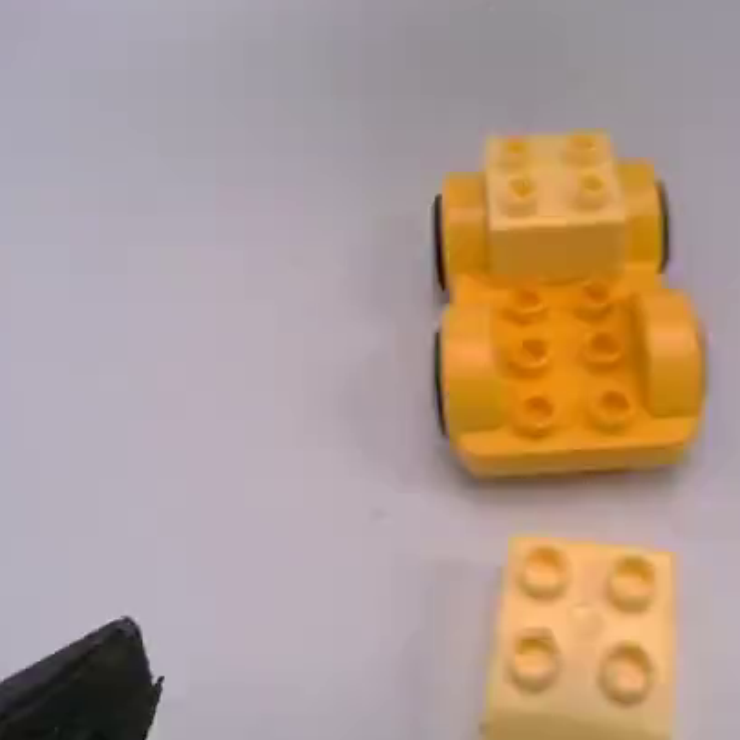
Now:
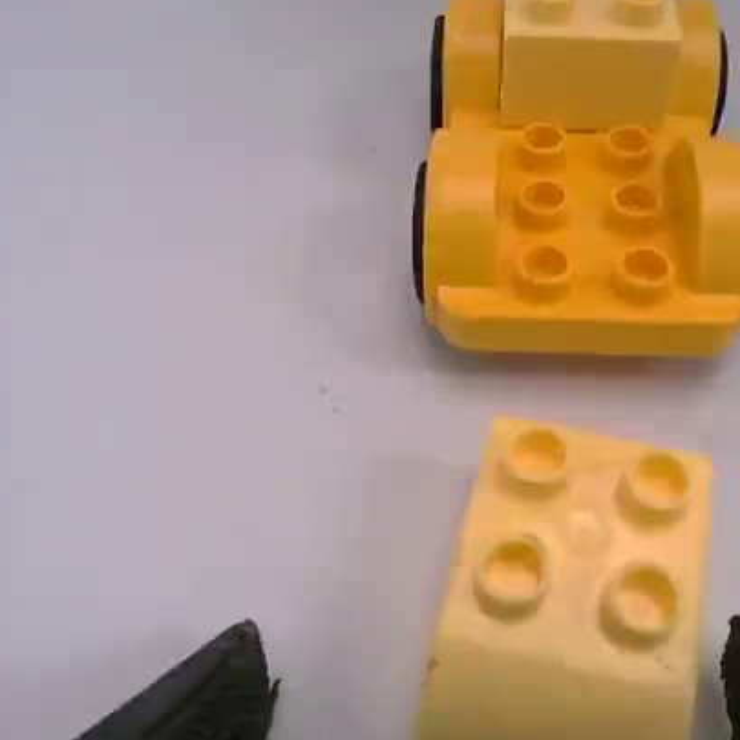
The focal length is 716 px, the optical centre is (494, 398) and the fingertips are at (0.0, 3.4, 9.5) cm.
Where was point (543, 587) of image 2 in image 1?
[556, 666]
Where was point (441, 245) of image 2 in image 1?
[457, 401]
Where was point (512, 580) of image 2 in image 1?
[534, 662]
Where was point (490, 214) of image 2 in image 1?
[491, 374]
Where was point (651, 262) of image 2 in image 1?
[617, 400]
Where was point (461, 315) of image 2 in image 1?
[477, 452]
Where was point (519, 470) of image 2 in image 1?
[531, 579]
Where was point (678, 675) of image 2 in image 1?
[658, 721]
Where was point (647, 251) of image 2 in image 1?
[613, 391]
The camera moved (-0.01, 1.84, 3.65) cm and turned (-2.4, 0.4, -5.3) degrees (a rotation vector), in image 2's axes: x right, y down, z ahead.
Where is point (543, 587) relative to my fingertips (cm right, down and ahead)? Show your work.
Match in image 1: (556, 666)
Lens distortion: small
Without the rotation = (556, 666) rotated by (2.4, -0.4, 5.3) degrees = (527, 636)
Parallax in y = 636 - 587 = 49 px
Pixels from centre = 636 - 398 = 238 px
Depth = (focal length * move down - pixels from centre * move ahead) / parallax = (716 * 1.84 - 238 * 3.65) / 49 = (1317.44 - 868.7) / 49 = 448.74 / 49 = 9.2 cm
Right of the camera = (x - centre x) * depth / focal length = (543 - 494) * 9.2 / 716 = 0.6 cm
Down from the camera = (y - centre y) * depth / focal length = (587 - 398) * 9.2 / 716 = 2.4 cm
From the fingertips = (right, down, depth) - fingertips = (0.6, 2.4, 9.2) - (0.0, 3.4, 9.5) = (0.6, -1.0, -0.3) cm
Is that point where the fingertips would close? maybe
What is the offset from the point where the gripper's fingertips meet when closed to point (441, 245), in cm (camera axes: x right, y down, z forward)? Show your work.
Match in image 1: (457, 401)
Lens distortion: small
Without the rotation = (457, 401) rotated by (2.4, -0.4, 5.3) degrees = (453, 367)
Parallax in y = 367 - 245 = 122 px
Pixels from centre = 367 - 398 = -31 px
Depth = (focal length * move down - pixels from centre * move ahead) / parallax = (716 * 1.84 - (-31) * 3.65) / 122 = (1317.44 - (-113.15)) / 122 = 1430.59 / 122 = 11.7 cm
Right of the camera = (x - centre x) * depth / focal length = (441 - 494) * 11.7 / 716 = -0.9 cm
Down from the camera = (y - centre y) * depth / focal length = (245 - 398) * 11.7 / 716 = -2.5 cm
From the fingertips = (right, down, depth) - fingertips = (-0.9, -2.5, 11.7) - (0.0, 3.4, 9.5) = (-0.9, -5.9, 2.2) cm
Is that point where the fingertips would close? no
